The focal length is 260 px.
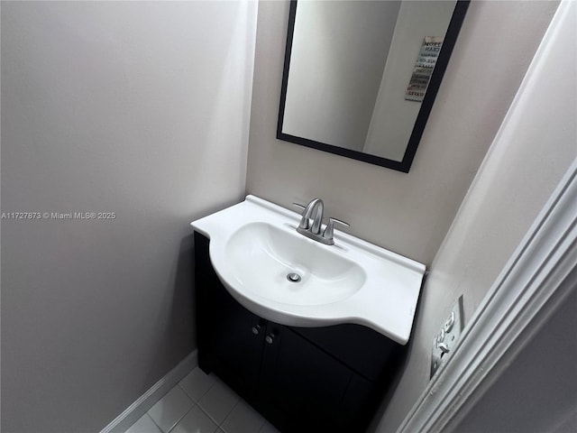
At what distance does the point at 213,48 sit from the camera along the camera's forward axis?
83cm

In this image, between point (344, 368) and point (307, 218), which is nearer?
point (344, 368)

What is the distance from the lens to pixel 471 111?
699 millimetres

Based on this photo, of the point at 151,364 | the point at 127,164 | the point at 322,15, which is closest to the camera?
the point at 127,164

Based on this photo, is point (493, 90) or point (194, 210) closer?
point (493, 90)

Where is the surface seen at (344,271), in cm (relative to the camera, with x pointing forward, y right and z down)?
(93, 20, 20)

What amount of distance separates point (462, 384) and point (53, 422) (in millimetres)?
1197

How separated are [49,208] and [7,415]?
0.60 m

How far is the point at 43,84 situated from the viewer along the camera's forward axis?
54 cm

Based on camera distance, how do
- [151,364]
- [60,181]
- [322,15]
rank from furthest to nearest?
1. [151,364]
2. [322,15]
3. [60,181]

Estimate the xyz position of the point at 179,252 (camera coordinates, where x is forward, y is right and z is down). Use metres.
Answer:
(1.03, -0.43, 0.14)

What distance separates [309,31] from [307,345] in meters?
1.06

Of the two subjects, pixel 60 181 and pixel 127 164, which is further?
pixel 127 164

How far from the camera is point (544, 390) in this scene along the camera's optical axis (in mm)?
244

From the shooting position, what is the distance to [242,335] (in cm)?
101

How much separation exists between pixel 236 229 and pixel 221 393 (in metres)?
0.88

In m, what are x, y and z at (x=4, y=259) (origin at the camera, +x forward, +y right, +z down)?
(0.59, -0.64, 0.10)

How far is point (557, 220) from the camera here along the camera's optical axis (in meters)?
0.23

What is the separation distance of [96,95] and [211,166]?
17.0 inches

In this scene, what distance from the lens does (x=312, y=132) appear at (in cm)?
98

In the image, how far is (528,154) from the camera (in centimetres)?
39

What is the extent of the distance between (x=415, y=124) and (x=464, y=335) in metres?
0.65

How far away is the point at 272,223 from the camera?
1.07 m
